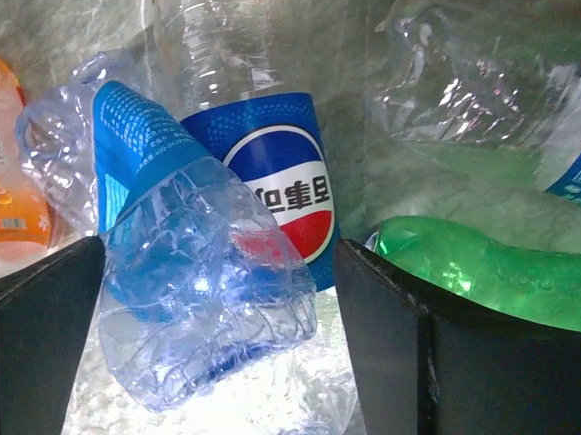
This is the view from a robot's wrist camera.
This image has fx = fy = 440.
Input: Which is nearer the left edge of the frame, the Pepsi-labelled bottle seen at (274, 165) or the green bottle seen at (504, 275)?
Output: The Pepsi-labelled bottle.
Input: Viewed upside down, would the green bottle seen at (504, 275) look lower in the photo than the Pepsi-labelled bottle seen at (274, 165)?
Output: No.
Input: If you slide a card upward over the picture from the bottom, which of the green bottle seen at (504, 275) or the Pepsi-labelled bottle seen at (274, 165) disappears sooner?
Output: The green bottle.
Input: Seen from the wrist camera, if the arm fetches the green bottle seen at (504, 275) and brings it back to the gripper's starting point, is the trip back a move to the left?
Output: Yes.
